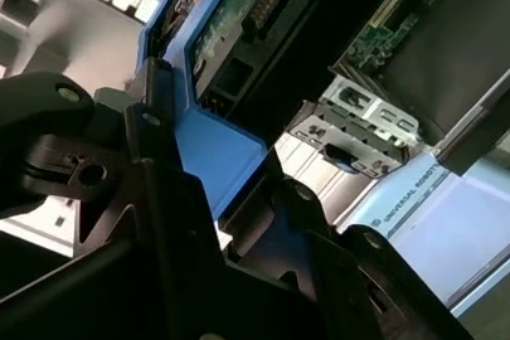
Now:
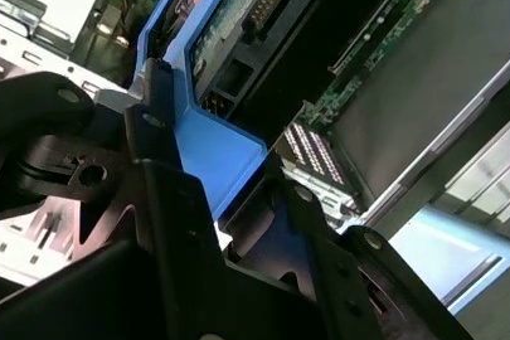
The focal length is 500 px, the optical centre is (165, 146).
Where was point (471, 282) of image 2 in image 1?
out of view
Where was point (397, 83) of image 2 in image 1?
[463, 13]
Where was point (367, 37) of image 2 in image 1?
out of view
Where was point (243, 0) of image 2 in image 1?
moved
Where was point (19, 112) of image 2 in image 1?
on the gripper
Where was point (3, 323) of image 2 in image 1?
on the gripper
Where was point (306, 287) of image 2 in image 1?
on the gripper
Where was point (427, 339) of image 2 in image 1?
on the gripper
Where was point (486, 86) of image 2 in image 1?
out of view
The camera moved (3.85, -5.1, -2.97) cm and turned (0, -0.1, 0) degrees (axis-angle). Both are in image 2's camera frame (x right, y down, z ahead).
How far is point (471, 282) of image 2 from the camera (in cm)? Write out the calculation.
Match in image 1: out of view, so can't triangulate
Depth ≈ 58.6 cm
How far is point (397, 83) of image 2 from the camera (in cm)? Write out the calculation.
Match in image 1: (463, 13)
Lens distortion: small
Without the rotation = (463, 13) rotated by (0, 0.1, 0) degrees = (464, 13)
Shift in y = 13 - 83 = -70 px
Pixels from centre = 13 - 146 = -133 px
Depth = (focal length × move down - pixels from centre × move ahead) / shift = (500 × (-5.1) - (-133) × (-2.97)) / (-70) = (-2550 - 395.01) / (-70) = -2945.01 / (-70) = 42.1 cm
